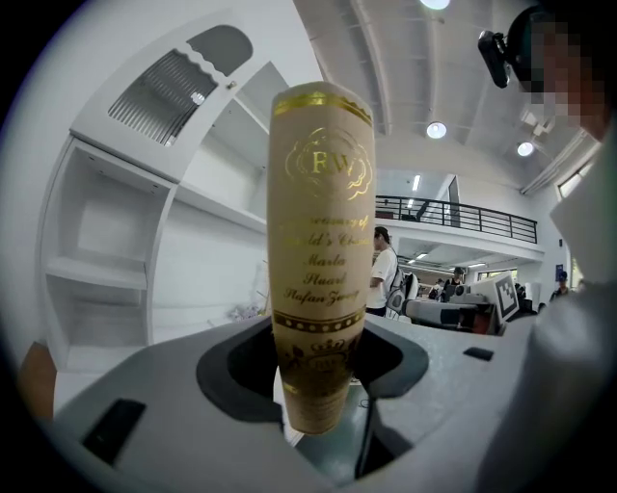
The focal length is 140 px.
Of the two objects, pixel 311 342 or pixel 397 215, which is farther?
pixel 397 215

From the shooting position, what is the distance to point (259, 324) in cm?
8.4

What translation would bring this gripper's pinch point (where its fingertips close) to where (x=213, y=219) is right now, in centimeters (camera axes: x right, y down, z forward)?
(-43.0, -17.0, 45.2)

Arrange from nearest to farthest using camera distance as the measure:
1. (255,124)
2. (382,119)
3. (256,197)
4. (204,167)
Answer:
(255,124), (204,167), (256,197), (382,119)

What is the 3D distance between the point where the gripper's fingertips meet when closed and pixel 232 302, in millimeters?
763

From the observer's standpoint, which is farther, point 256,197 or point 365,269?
point 256,197

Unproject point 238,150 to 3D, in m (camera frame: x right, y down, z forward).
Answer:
(-0.333, -0.443, 0.566)

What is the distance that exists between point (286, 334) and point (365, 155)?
0.312 feet

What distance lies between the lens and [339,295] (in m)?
0.061

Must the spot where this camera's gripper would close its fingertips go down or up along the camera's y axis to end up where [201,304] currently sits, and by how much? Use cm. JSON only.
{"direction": "down", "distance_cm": 21.6}

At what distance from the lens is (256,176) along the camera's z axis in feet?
2.363

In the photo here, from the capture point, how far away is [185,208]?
450mm

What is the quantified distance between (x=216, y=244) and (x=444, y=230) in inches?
188.58

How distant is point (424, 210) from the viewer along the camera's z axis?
146.53 inches

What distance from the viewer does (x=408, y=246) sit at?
4.433 m

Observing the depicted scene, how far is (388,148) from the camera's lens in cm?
385.0

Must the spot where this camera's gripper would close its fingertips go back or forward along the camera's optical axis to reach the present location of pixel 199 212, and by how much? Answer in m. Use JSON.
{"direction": "forward", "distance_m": 0.391}

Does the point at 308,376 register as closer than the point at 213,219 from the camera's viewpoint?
Yes

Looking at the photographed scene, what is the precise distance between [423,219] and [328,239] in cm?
507.4

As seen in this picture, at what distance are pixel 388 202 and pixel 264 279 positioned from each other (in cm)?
452.4

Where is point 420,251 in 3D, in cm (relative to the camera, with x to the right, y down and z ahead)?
(417.1, 23.5, 472.5)

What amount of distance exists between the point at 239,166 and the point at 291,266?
0.761 m

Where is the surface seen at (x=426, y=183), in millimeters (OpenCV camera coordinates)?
(4308, -2313, 4304)

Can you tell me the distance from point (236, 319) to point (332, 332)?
29.39 inches

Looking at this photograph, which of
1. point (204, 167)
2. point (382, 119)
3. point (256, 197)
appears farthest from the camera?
point (382, 119)

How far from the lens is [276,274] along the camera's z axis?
6.6cm

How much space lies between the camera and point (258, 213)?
2.195ft
